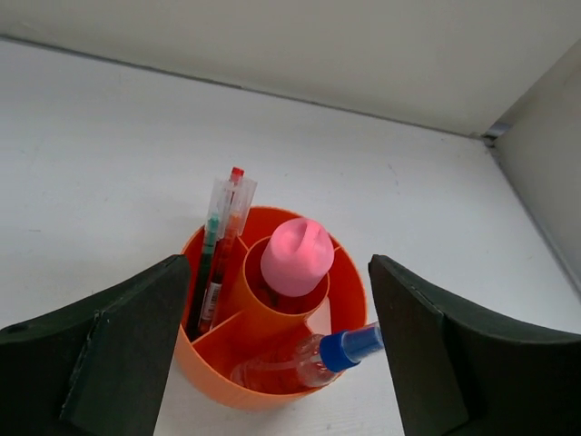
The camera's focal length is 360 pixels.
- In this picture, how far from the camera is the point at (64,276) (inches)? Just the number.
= 12.0
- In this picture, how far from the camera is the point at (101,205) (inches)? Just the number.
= 13.9
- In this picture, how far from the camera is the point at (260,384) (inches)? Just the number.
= 10.1
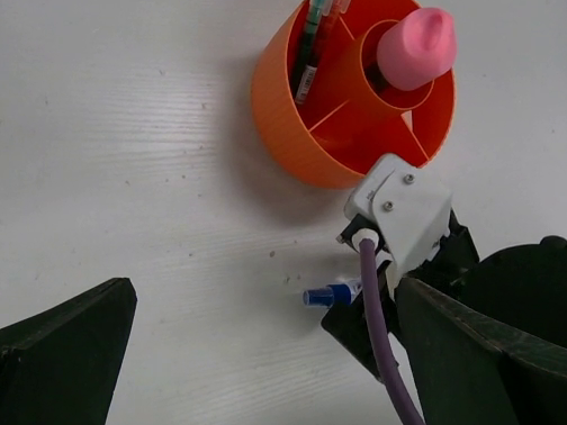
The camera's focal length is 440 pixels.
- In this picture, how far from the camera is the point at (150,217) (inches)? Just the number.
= 13.4
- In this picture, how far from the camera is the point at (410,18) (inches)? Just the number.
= 10.5
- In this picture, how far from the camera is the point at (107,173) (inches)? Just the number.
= 13.0
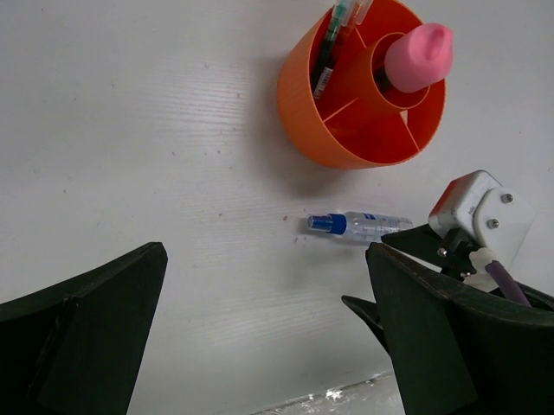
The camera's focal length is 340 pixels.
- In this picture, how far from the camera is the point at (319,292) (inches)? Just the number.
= 15.1
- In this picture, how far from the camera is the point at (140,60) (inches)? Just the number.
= 12.1
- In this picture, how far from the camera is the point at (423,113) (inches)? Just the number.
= 13.0
